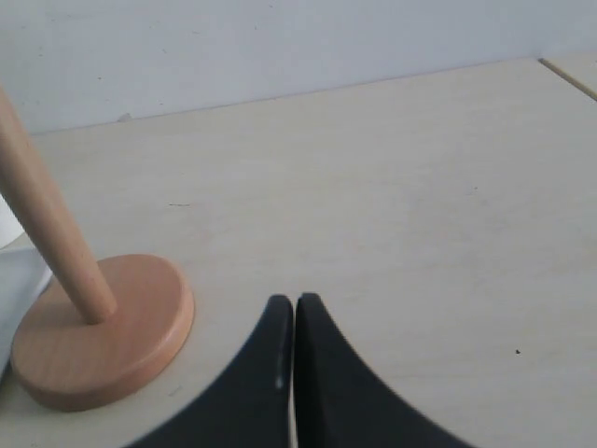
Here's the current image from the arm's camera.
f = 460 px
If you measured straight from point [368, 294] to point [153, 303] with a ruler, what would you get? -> 15.7 cm
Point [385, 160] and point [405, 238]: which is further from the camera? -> Point [385, 160]
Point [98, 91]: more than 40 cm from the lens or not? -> Yes
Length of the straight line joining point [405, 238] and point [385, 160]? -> 13.1 cm
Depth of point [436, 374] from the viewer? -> 28.1 cm
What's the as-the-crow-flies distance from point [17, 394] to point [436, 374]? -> 27.6 cm
